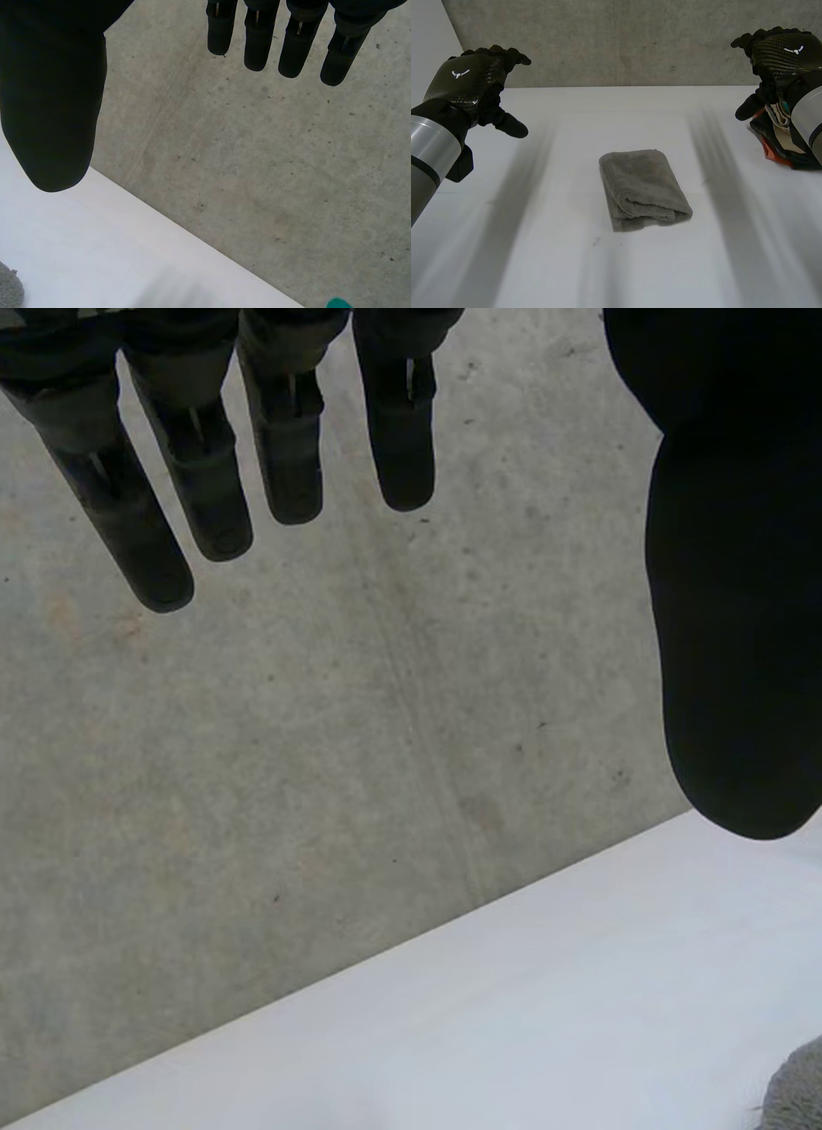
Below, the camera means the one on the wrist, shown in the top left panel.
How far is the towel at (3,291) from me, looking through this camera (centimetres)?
28.8 cm
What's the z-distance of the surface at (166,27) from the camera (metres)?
0.694 m
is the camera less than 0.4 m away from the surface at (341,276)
No
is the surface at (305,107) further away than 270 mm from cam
Yes
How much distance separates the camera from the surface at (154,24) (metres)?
0.701 m
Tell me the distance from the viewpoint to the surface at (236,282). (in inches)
23.7 in
